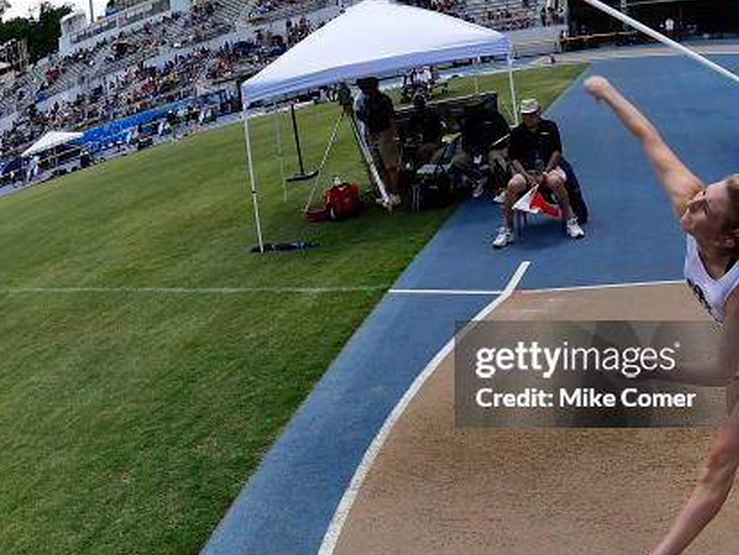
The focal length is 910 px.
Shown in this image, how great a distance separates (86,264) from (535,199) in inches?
344

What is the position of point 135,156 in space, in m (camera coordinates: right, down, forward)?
(-9.13, -4.70, 35.16)

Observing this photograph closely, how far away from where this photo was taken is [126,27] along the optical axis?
70831 mm

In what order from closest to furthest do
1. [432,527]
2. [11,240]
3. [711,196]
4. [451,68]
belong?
[711,196] < [432,527] < [11,240] < [451,68]

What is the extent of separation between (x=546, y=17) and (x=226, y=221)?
30785 millimetres

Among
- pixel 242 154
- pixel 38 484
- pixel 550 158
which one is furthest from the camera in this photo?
pixel 242 154

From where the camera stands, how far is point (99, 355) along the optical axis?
36.1 ft

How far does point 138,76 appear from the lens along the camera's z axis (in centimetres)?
5854

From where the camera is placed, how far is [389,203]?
1490 cm

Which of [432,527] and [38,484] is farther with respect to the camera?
[38,484]

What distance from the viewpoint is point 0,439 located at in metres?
9.24

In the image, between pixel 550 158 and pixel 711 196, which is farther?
pixel 550 158

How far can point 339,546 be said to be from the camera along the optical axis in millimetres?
5758

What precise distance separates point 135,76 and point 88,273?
46439 millimetres

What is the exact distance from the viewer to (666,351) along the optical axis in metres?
5.92

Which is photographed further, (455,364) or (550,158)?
(550,158)

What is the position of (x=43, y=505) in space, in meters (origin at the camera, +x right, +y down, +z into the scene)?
(-2.65, 1.85, 7.41)

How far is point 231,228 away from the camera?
16.2 meters

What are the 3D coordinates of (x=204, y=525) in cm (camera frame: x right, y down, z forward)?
(-115, 173, 638)

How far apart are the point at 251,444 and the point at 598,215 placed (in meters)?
7.19

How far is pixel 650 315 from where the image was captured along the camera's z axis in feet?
28.7

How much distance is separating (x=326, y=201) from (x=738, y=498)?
33.7 feet

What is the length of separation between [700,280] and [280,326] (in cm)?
657
